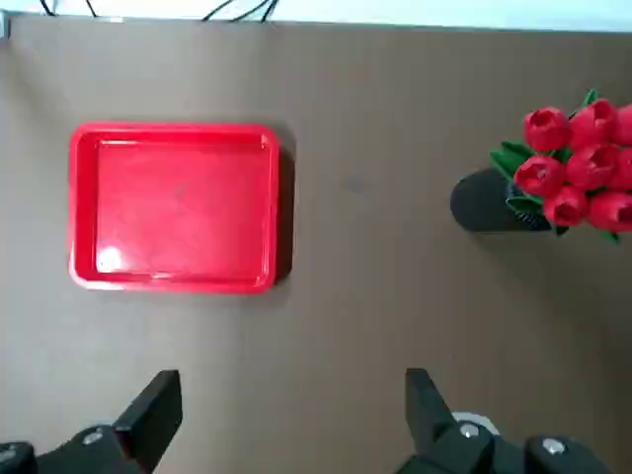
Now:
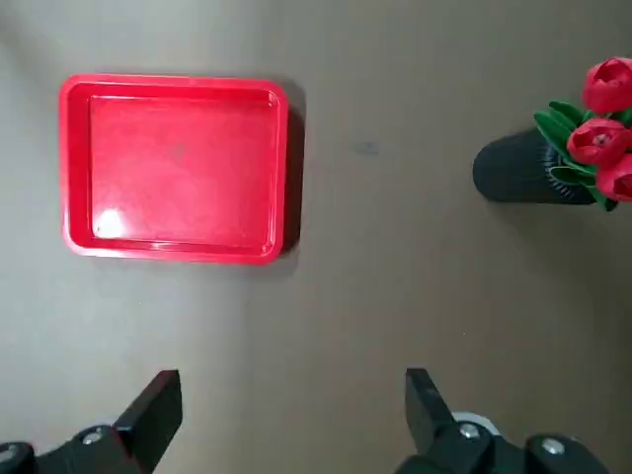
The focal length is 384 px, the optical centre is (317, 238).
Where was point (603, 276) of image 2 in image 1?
[578, 298]
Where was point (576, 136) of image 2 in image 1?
[520, 172]
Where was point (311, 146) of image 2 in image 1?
[301, 184]
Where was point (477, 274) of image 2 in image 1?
[460, 299]
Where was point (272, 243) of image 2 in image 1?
[265, 273]
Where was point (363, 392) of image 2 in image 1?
[356, 418]
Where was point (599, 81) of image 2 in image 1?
[534, 126]
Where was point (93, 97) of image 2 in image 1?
[101, 143]
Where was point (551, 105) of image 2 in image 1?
[504, 145]
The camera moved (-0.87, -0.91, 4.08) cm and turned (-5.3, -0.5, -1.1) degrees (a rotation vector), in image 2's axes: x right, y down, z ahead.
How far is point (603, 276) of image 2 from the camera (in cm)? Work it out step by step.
Match in image 1: (578, 298)
Lens distortion: small
Without the rotation = (578, 298) rotated by (5.3, 0.5, 1.1) degrees = (579, 267)
Disparity in x = 579 - 603 = -24 px
Pixels from centre = 579 - 317 = 262 px
Depth = (focal length × move right - pixels from centre × move ahead) / disparity = (384 × (-0.87) - 262 × 4.08) / (-24) = (-334.08 - 1068.96) / (-24) = -1403.04 / (-24) = 58.5 cm
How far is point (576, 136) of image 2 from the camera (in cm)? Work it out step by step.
Match in image 1: (520, 172)
Lens distortion: small
Without the rotation = (520, 172) rotated by (5.3, 0.5, 1.1) degrees = (530, 138)
Disparity in x = 530 - 576 = -46 px
Pixels from centre = 530 - 317 = 213 px
Depth = (focal length × move right - pixels from centre × move ahead) / disparity = (384 × (-0.87) - 213 × 4.08) / (-46) = (-334.08 - 869.04) / (-46) = -1203.12 / (-46) = 26.2 cm
